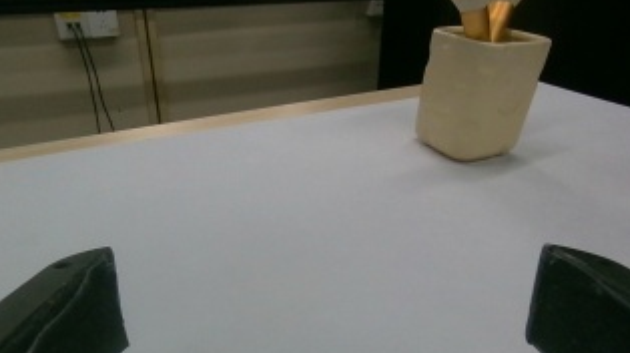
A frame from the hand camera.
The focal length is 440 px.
Before the grasp: does the cup fit within a 50 millimeters grip aperture? True or false? -> false
